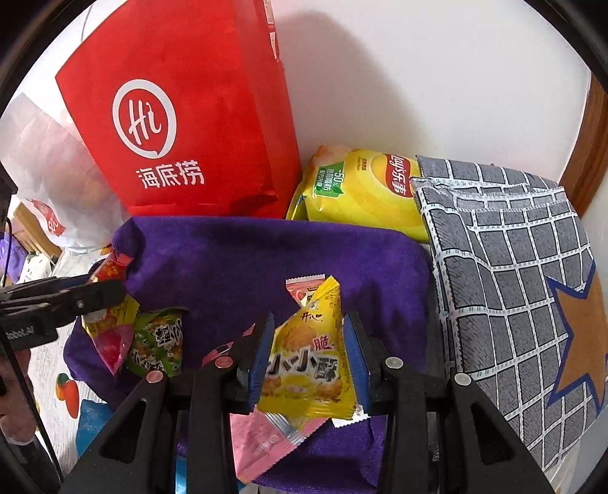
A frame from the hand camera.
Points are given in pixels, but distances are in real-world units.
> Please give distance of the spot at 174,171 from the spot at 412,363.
Best guess: 9.8 inches.
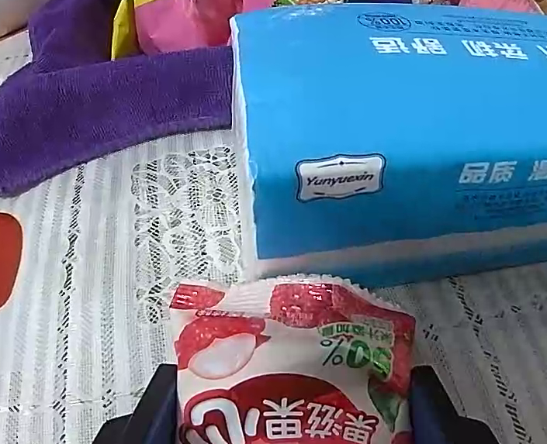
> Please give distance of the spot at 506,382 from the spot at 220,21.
Best guess: 7.4 inches.
